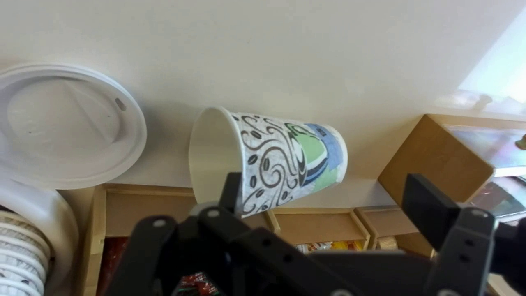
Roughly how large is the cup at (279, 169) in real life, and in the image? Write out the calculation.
True size ≈ 13.2 cm
Edges: (189, 155), (341, 180)
Size in pixels = √((341 − 189)² + (180 − 155)²) = 154 px
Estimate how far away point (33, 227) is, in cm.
20.3
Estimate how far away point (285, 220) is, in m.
0.354
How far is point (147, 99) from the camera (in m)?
0.211
